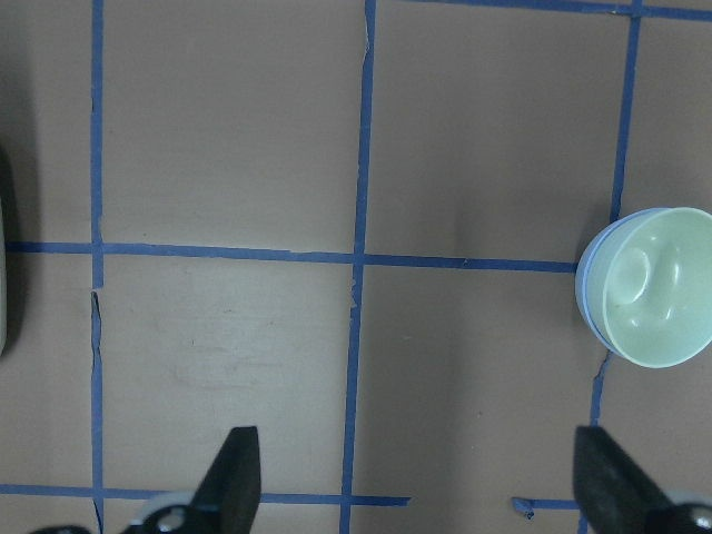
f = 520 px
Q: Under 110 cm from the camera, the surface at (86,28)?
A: yes
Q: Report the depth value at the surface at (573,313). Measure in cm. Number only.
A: 51
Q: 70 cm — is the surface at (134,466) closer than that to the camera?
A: yes
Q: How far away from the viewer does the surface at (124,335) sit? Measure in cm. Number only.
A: 49
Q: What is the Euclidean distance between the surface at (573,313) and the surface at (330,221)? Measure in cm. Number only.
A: 25
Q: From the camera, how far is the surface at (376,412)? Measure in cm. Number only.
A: 51
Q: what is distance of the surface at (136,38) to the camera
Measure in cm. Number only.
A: 45
